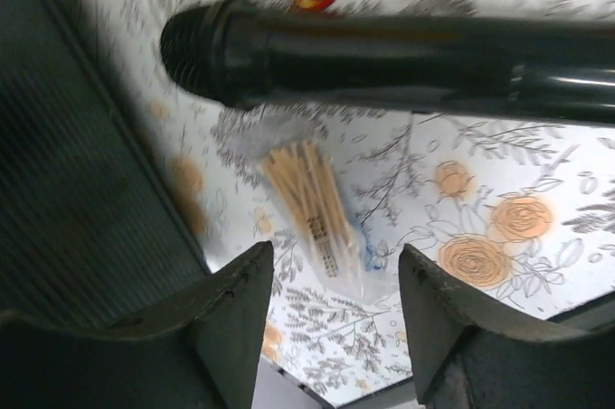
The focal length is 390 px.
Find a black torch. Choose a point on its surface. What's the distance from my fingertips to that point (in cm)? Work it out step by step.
Where the fingertips would meet: pixel (333, 245), depth ≈ 14.9 cm
Black torch: pixel (604, 72), depth ≈ 12.1 cm
Ahead = object depth - fingertip depth = 12.1 - 14.9 = -2.8 cm
Right of the fingertips ≈ 8.5 cm
Down from the fingertips ≈ -5.8 cm
Straight-line distance = sqrt(ahead^2 + right^2 + down^2) = sqrt((-2.8)^2 + 8.5^2 + (-5.8)^2) = 10.7 cm
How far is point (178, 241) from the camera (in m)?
0.255
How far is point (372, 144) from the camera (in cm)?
20.5
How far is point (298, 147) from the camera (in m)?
0.224
